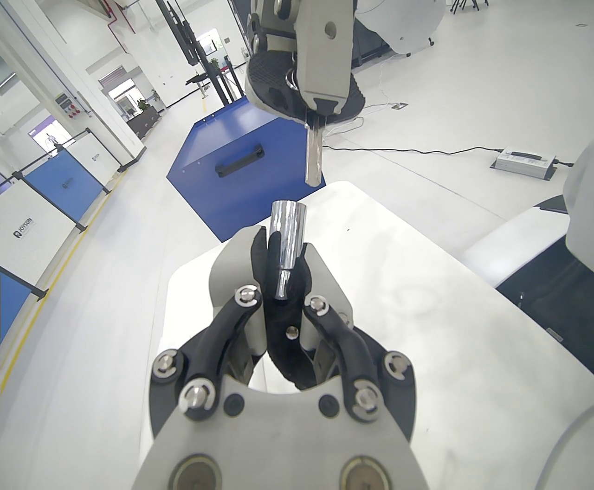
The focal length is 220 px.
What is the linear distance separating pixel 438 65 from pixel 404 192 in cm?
244.0

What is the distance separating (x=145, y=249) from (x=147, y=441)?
2.216 meters

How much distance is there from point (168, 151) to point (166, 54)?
289.0 centimetres

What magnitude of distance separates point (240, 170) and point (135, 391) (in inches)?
51.63

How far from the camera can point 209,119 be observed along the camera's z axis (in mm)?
1035

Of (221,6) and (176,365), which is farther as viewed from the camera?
(221,6)

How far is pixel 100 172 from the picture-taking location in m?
4.542

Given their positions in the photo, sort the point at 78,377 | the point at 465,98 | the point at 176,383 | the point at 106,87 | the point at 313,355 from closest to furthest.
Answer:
the point at 176,383
the point at 313,355
the point at 78,377
the point at 465,98
the point at 106,87

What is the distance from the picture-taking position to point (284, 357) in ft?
0.350

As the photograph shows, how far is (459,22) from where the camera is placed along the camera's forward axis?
340.9 centimetres

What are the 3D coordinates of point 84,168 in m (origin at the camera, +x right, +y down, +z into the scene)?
(-3.882, -1.563, 4.086)

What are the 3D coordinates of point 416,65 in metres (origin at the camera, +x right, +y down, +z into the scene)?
(1.740, -2.407, 2.739)

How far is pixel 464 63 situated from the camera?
2278 mm

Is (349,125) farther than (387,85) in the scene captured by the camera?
No

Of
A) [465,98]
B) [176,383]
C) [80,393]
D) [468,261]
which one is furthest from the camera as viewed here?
[465,98]

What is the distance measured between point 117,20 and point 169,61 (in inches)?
53.22

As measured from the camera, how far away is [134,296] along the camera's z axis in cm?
172.3

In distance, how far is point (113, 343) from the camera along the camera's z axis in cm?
146.3

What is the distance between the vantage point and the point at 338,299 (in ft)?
0.309

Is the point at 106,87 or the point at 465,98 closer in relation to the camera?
the point at 465,98

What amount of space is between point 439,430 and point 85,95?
6798 millimetres

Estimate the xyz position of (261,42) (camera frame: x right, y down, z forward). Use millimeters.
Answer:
(-12, -107, 109)

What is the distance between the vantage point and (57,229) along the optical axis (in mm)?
3139
